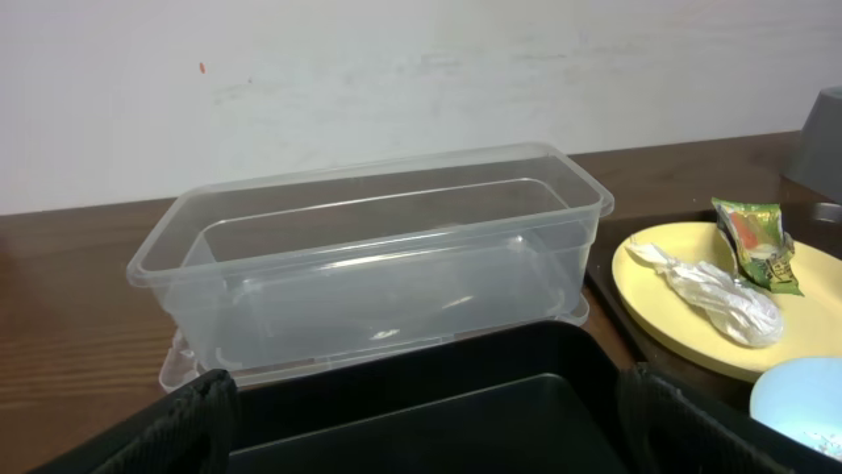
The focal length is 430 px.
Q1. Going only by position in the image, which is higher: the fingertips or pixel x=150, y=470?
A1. the fingertips

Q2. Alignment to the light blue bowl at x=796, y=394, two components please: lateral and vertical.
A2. right: 20.1cm, down: 10.3cm

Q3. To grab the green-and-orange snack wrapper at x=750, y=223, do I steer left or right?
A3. right

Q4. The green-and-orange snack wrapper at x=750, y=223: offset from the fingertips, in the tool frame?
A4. right: 28.6cm, down: 7.9cm, forward: 26.9cm

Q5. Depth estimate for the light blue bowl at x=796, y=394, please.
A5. 22.7cm

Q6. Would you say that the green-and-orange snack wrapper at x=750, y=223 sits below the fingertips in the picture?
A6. no

